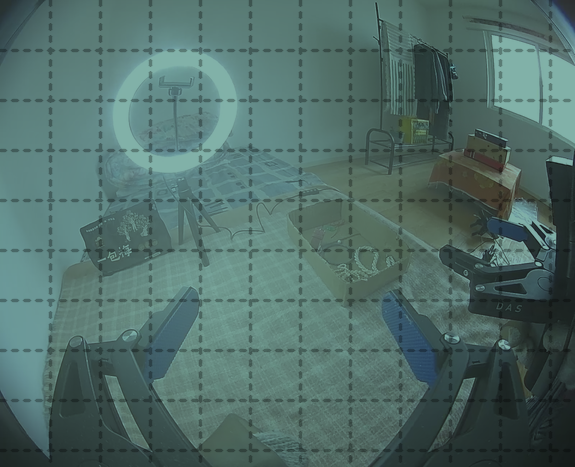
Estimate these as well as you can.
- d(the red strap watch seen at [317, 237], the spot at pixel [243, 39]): 1.682 metres
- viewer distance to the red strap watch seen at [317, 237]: 0.449 metres
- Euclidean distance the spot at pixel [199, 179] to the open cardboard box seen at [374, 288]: 0.965 metres
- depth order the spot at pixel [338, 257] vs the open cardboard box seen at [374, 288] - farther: the spot at pixel [338, 257]
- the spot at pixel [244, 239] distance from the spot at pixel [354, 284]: 0.315 metres
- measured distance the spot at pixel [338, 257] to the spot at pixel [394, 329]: 0.380 metres
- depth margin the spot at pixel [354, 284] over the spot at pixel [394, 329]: 0.239 metres
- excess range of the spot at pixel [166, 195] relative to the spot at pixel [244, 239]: 0.351 metres
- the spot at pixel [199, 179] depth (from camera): 1.040 metres
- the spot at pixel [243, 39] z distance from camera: 1.211 metres
